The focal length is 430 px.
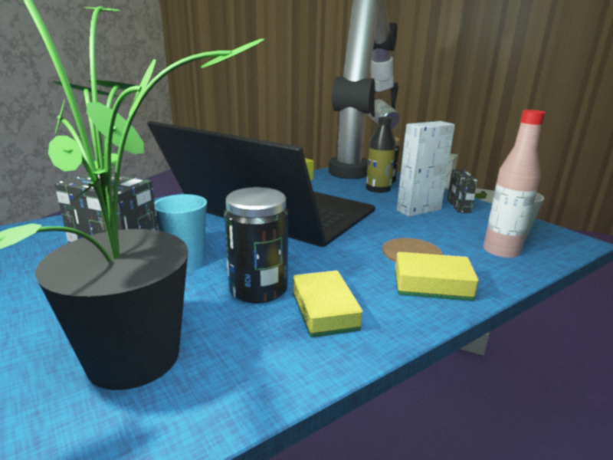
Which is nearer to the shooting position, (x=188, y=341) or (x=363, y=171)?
(x=188, y=341)

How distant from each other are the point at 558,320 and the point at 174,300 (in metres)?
2.187

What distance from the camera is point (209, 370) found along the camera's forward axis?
458 millimetres

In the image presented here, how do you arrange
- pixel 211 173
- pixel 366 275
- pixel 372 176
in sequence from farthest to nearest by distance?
pixel 372 176, pixel 211 173, pixel 366 275

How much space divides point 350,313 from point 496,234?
0.341 m

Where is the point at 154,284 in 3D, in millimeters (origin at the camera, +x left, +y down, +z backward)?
(135, 48, -383)

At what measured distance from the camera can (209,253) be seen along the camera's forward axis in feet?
2.305

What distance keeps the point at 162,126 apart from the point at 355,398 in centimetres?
53.2

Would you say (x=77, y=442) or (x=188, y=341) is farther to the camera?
(x=188, y=341)

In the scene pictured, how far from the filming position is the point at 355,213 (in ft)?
2.769

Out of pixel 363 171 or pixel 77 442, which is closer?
pixel 77 442

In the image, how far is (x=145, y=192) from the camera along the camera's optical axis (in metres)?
0.556

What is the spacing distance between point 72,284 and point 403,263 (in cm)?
41.6

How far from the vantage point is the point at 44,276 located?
15.26 inches

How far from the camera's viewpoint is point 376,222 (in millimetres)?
835

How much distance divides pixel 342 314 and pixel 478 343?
1.525 m

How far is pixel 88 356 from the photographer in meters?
0.405

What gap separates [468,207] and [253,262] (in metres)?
0.535

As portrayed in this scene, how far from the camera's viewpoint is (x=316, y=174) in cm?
111.9

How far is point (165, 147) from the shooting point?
0.767 metres

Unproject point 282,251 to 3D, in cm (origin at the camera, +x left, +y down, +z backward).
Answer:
(3.1, 2.7, -55.7)

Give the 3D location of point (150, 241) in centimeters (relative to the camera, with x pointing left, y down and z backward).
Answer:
(16.5, 1.3, -45.7)

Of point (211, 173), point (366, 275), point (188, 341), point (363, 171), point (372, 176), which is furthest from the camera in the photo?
point (363, 171)
